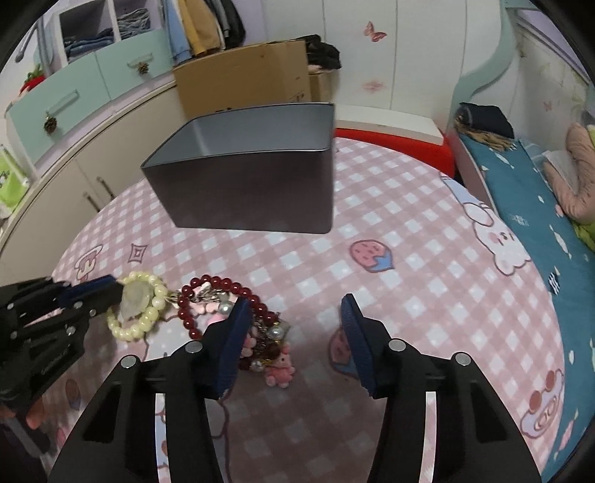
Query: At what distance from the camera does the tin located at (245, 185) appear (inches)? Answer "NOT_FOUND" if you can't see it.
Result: 5.6 inches
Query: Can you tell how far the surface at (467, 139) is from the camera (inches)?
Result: 32.7 inches
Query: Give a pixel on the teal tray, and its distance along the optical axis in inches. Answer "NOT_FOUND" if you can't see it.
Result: NOT_FOUND
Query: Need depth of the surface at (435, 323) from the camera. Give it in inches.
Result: 4.6 inches
